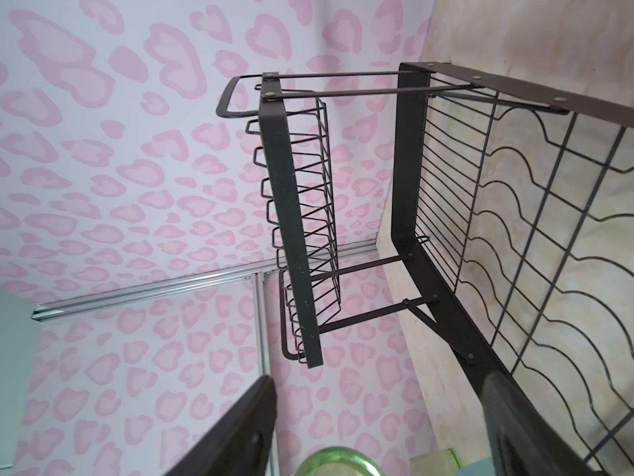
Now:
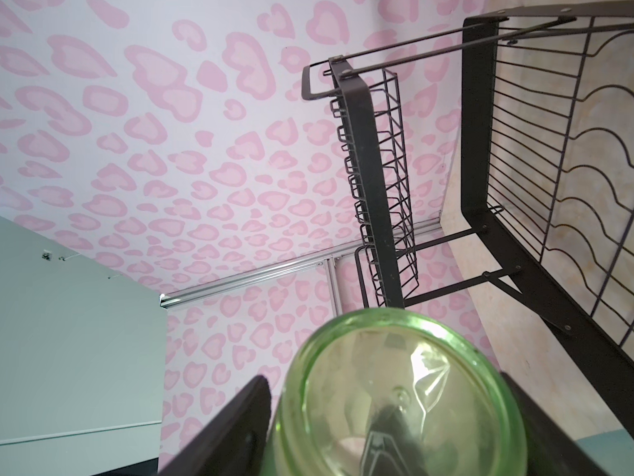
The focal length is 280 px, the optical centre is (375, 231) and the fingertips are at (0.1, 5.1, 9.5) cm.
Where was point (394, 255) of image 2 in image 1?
[310, 282]
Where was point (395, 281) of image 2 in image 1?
[309, 309]
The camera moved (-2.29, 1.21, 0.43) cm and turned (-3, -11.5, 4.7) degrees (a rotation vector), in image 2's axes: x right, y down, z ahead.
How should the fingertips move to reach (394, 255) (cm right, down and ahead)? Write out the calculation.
Same point in image 1: (310, 282)
Lens distortion: small
With the camera's turn undone = (310, 282) rotated by (3, 11.5, -4.7) degrees = (371, 269)
Disparity in x = 371 − 394 = -23 px
Pixels from centre = 371 − 375 = -4 px
Depth = (focal length × move right − pixels from centre × move ahead) / disparity = (280 × (-2.29) − (-4) × 0.43) / (-23) = (-641.2 − (-1.72)) / (-23) = -639.48 / (-23) = 27.8 cm
Right of the camera ≈ 1.9 cm
Down from the camera ≈ 2.2 cm
Offset = (right, down, depth) − fingertips = (1.9, 2.2, 27.8) − (0.1, 5.1, 9.5) = (1.8, -2.9, 18.3) cm
Between the fingers? no
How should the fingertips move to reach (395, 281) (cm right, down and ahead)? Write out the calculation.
Same point in image 1: (309, 309)
Lens distortion: small
With the camera's turn undone = (309, 309) rotated by (3, 11.5, -4.7) degrees = (373, 294)
Disparity in x = 373 − 395 = -22 px
Pixels from centre = 373 − 375 = -2 px
Depth = (focal length × move right − pixels from centre × move ahead) / disparity = (280 × (-2.29) − (-2) × 0.43) / (-22) = (-641.2 − (-0.86)) / (-22) = -640.34 / (-22) = 29.1 cm
Right of the camera ≈ 2.0 cm
Down from the camera ≈ 4.9 cm
Offset = (right, down, depth) − fingertips = (2.0, 4.9, 29.1) − (0.1, 5.1, 9.5) = (1.9, -0.2, 19.6) cm
Between the fingers? no
